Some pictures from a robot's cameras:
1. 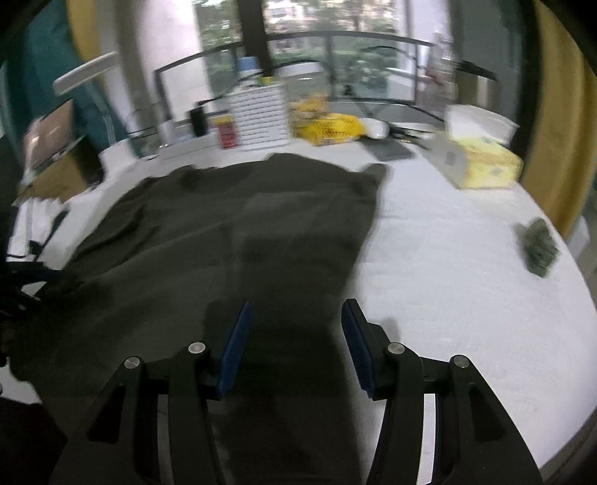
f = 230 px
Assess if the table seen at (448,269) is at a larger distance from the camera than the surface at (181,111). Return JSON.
{"value": false}

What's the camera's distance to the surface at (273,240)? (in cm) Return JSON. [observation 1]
{"value_cm": 19.1}

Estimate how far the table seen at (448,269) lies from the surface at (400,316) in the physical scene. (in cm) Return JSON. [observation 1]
{"value_cm": 6.3}

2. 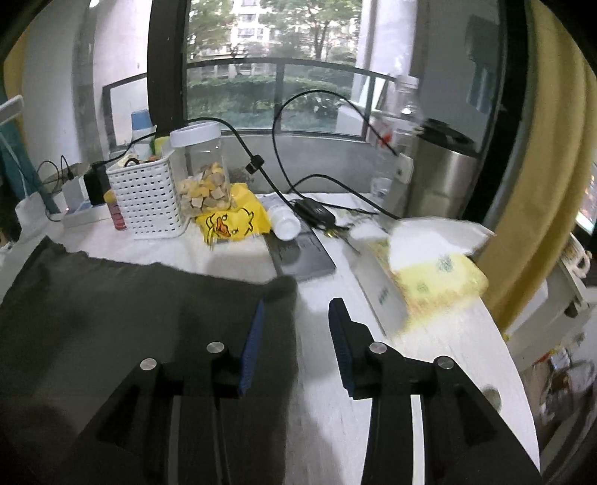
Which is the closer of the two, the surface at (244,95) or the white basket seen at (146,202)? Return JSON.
{"value": "white basket seen at (146,202)"}

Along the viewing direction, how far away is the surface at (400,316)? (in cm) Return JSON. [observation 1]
{"value_cm": 13.9}

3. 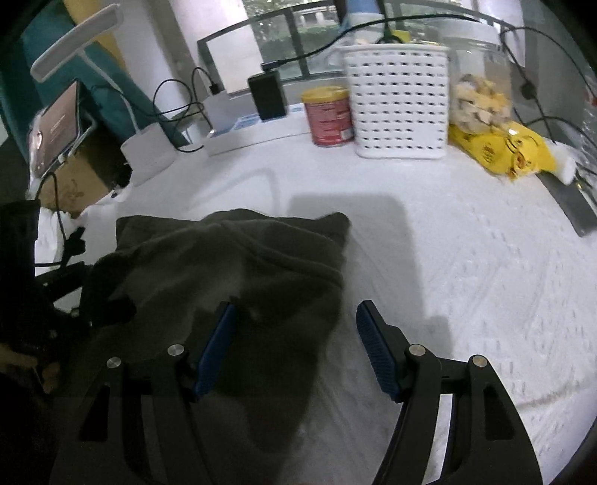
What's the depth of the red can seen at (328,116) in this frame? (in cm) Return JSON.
{"value_cm": 20.9}

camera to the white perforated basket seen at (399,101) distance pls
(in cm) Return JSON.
{"value_cm": 15.0}

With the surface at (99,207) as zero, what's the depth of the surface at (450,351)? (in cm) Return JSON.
{"value_cm": -24.5}

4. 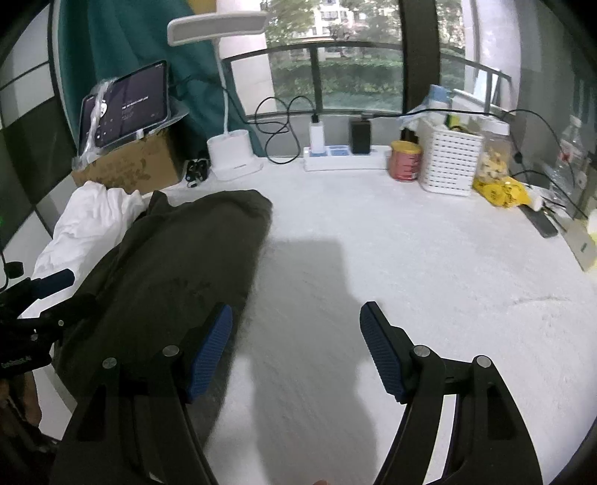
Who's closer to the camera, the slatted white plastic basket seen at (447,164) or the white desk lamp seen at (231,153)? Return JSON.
{"value": "slatted white plastic basket"}

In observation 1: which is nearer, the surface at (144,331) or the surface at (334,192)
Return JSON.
{"value": "surface at (144,331)"}

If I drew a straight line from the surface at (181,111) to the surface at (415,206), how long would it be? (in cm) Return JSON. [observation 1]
{"value_cm": 218.0}

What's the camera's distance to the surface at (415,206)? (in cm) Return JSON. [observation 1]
{"value_cm": 21.5}

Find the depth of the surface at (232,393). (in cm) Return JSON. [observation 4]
{"value_cm": 15.4}

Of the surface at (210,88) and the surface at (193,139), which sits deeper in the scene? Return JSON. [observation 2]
{"value": "surface at (210,88)"}

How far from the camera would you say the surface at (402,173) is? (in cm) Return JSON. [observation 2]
{"value_cm": 22.8}

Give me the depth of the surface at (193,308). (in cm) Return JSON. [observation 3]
{"value_cm": 13.1}

